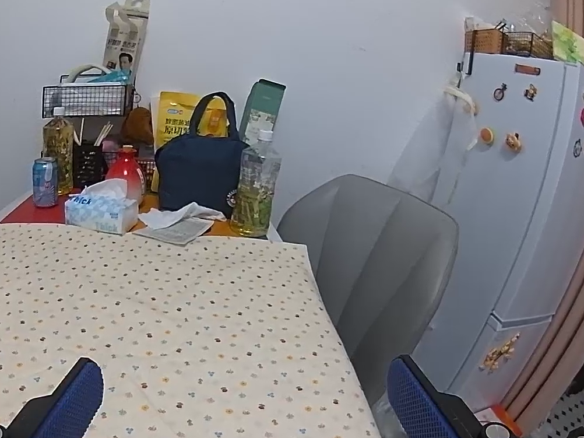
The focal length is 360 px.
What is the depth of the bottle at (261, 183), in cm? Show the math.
True size ≈ 7.6 cm
Edge pixels: (240, 179), (275, 186)
Size in pixels = √((275 − 240)² + (186 − 179)²) = 36 px
Distance = focal length × true size / size in pixels = 360 × 7.6 / 36 = 76.0 cm
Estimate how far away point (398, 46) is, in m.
1.015
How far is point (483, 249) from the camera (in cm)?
100.7
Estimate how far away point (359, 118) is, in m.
1.126
